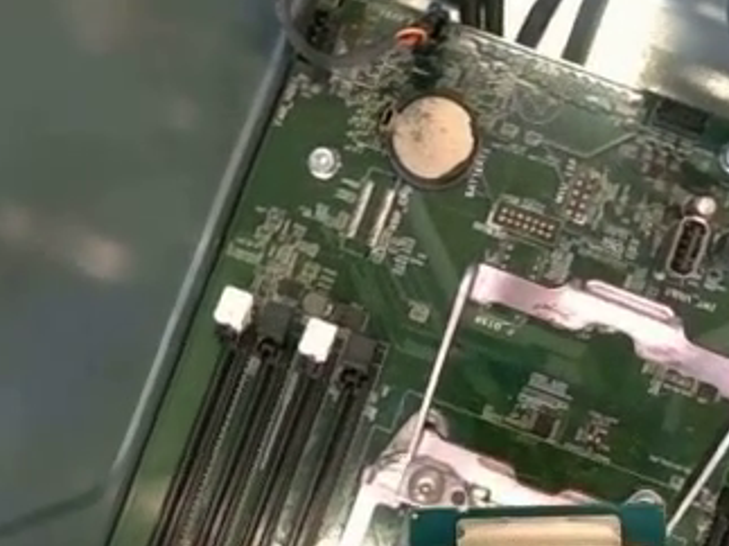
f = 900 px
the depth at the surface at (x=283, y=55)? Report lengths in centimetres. approx. 22.1 cm
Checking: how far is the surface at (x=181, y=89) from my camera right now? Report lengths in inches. approx. 7.1 in
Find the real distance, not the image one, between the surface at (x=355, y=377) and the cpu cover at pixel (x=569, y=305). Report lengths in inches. approx. 2.1 in
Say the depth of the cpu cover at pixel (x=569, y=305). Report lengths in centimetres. approx. 21.2 cm
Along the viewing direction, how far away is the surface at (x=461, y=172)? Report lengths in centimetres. approx. 21.6 cm
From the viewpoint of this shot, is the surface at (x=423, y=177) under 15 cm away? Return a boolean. false
